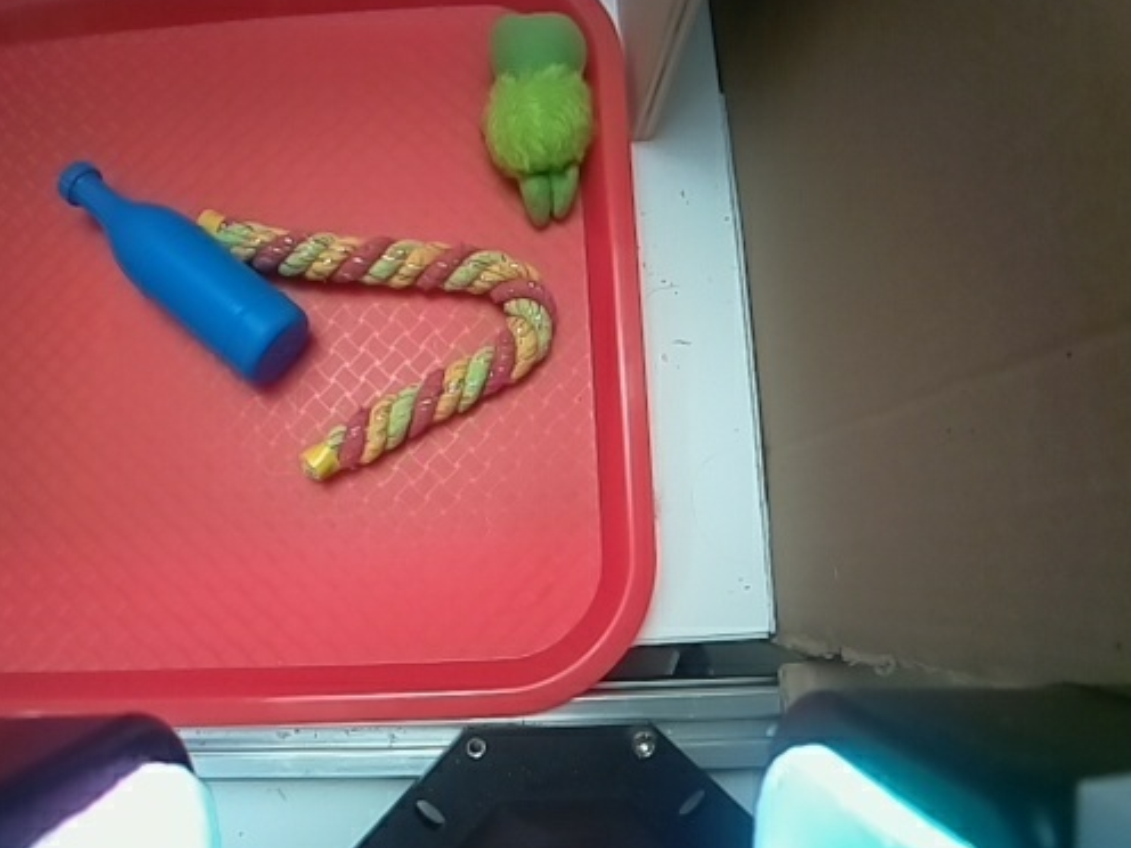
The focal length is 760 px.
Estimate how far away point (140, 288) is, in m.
0.28
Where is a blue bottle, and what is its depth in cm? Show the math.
Position in the image: (190, 279)
Edge pixels: (152, 299), (206, 234)
Size in pixels = sqrt((206 - 152)^2 + (299 - 234)^2) = 85 px
True size: about 3.1 cm
Depth = focal length * true size / size in pixels = 760 * 3.1 / 85 = 27.7 cm
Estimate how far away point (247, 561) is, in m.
0.29
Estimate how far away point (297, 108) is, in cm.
30.2
